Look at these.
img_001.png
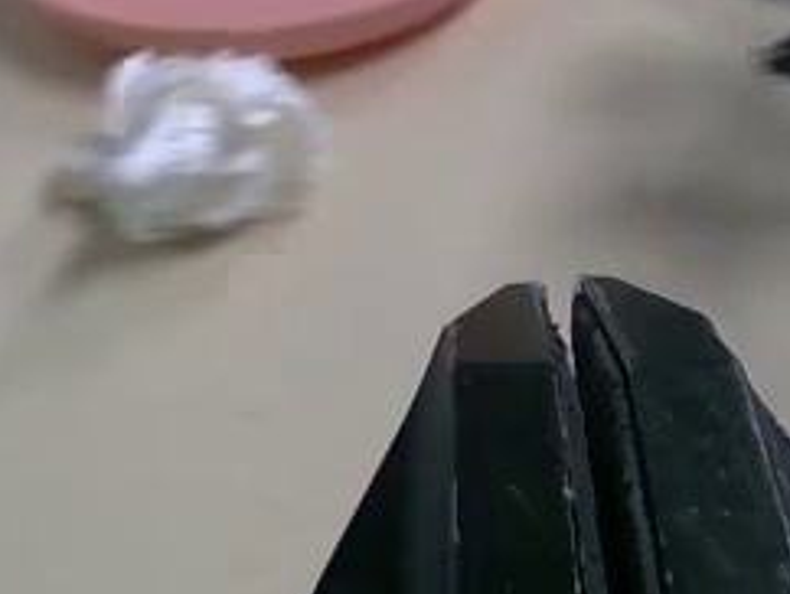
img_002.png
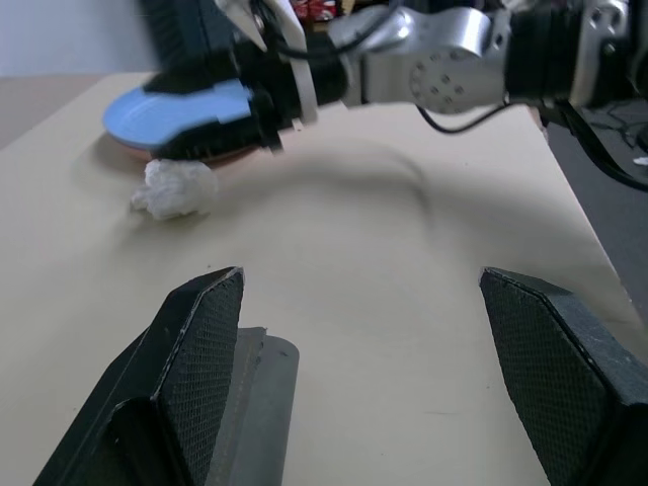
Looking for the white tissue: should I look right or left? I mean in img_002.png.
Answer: left
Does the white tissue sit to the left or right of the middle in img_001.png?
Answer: left
